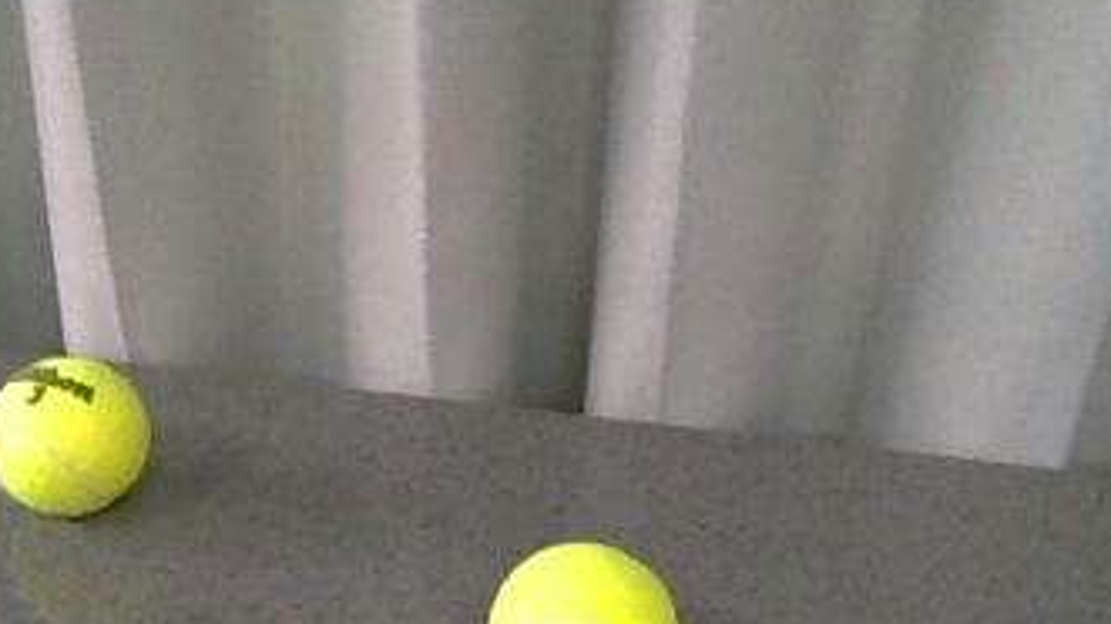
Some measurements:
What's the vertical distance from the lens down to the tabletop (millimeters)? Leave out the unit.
349
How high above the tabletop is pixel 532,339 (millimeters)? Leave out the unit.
24
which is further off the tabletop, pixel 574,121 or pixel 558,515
pixel 574,121
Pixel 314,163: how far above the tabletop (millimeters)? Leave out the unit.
108
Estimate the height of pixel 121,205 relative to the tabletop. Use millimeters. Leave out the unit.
90
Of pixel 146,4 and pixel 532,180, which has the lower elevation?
pixel 532,180
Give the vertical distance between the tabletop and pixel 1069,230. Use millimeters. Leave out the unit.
119
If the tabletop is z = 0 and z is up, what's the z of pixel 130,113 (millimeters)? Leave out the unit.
137
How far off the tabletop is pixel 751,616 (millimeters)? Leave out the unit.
0
